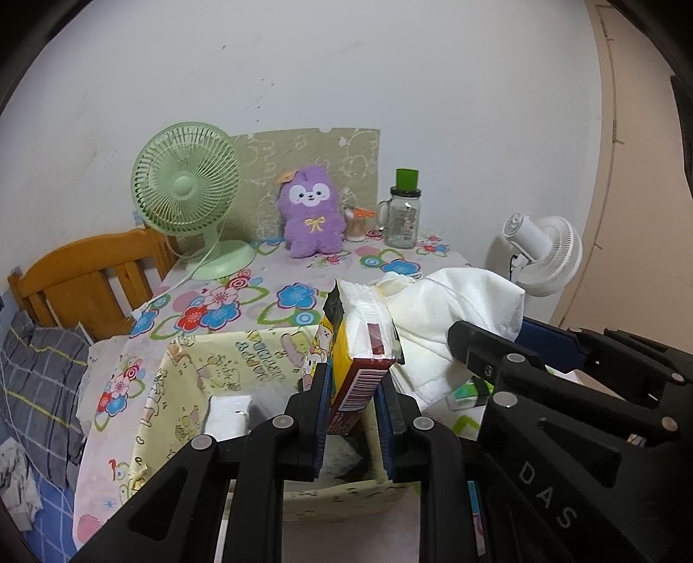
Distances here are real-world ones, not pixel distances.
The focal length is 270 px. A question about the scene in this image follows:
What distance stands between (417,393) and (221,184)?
1.468 feet

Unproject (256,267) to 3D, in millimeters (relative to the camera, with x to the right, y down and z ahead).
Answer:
(-197, -75, 542)

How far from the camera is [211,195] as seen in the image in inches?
15.43

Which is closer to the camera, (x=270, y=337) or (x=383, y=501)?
(x=383, y=501)

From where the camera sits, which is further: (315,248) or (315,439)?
(315,248)

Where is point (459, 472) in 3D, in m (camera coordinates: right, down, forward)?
(0.028, 0.043, 0.053)

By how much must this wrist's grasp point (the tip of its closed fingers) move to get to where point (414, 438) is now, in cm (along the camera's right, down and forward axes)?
(2.0, 0.7, -5.7)

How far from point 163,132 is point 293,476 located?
0.501 m

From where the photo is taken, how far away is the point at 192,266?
0.518 meters

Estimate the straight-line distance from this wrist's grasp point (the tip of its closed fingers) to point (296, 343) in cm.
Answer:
12.1

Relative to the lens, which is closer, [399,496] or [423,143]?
[399,496]

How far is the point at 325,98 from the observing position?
0.499 metres

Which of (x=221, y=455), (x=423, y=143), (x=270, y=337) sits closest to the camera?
(x=221, y=455)

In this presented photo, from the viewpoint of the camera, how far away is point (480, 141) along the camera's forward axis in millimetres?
623

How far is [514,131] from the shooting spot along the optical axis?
1.989 ft

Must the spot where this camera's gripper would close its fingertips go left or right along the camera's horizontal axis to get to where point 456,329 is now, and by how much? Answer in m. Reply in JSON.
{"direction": "right", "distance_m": 0.051}

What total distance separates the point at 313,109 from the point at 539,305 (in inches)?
51.33

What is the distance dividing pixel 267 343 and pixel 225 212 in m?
0.332

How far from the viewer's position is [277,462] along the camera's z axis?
6.5 cm

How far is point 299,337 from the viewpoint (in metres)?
0.239

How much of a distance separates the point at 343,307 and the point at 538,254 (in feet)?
2.717

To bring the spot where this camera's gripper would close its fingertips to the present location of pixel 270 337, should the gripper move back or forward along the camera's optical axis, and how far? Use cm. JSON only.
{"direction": "forward", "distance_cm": 10.4}

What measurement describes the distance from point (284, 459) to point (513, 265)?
860 millimetres

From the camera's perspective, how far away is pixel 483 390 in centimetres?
26.5

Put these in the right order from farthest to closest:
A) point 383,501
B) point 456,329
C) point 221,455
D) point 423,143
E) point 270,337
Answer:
1. point 423,143
2. point 270,337
3. point 383,501
4. point 456,329
5. point 221,455

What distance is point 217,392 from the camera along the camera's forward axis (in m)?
0.260

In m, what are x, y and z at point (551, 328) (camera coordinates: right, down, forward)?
(0.097, 0.012, 0.101)
